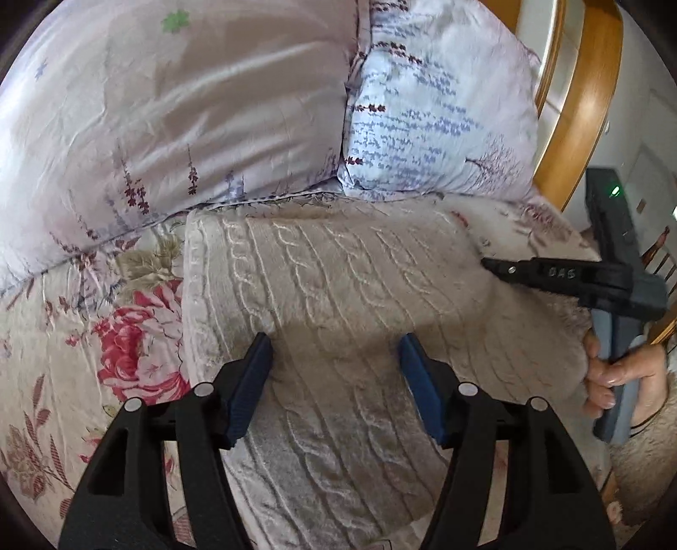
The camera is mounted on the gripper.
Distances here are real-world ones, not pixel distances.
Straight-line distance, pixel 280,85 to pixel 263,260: 17.1 centimeters.
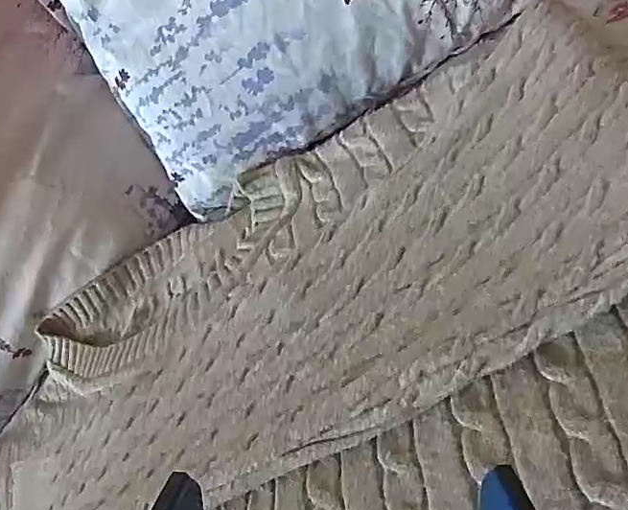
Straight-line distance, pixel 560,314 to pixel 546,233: 3.1 centimeters.
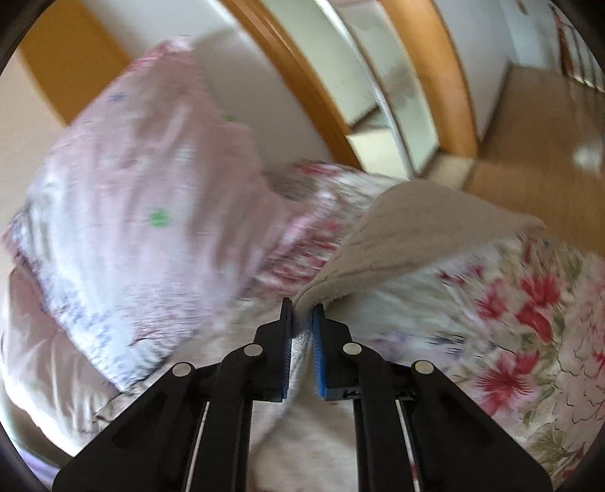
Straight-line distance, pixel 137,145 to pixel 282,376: 28.0 centimeters.
